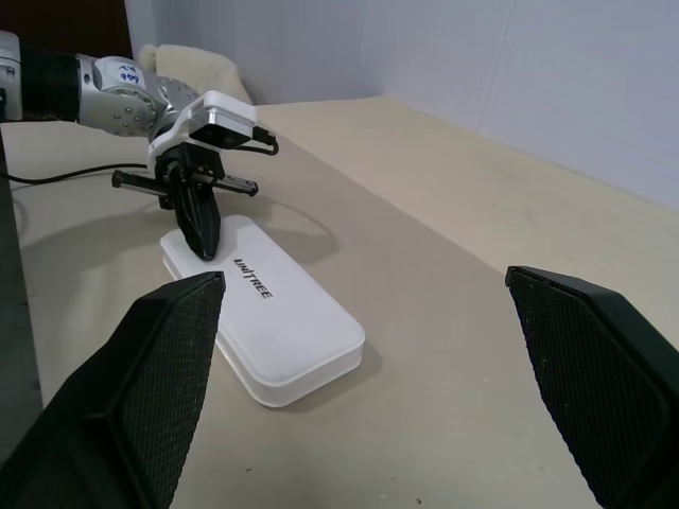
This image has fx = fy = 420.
Query: Looking at this photo, what's the depth of point 328,245? Roughly is fine.
Result: 42 centimetres
Query: How much distance separates the camera from point 355,388? Roughly is fine.
Result: 28 centimetres
Query: Tell me how far it is between point 254,259 and point 243,259. Roughly is fine.
Result: 1 centimetre
